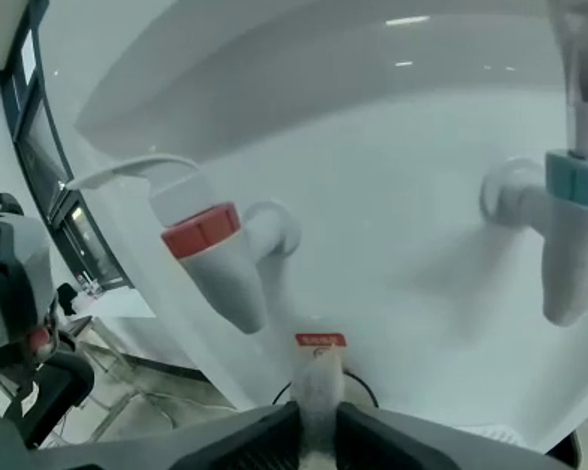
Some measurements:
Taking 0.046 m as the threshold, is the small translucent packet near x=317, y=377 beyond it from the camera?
Yes

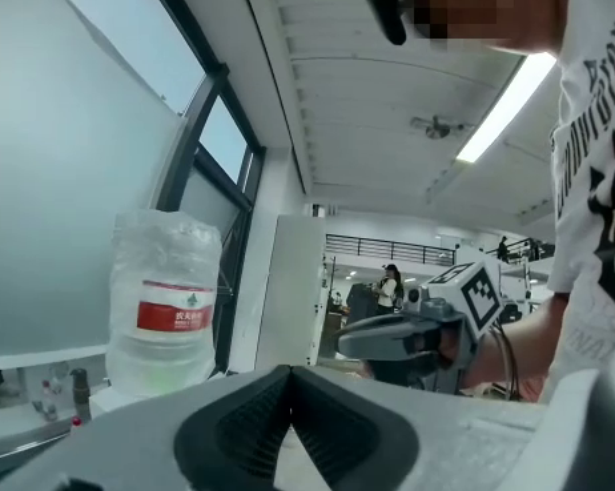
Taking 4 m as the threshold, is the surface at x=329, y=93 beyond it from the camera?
No

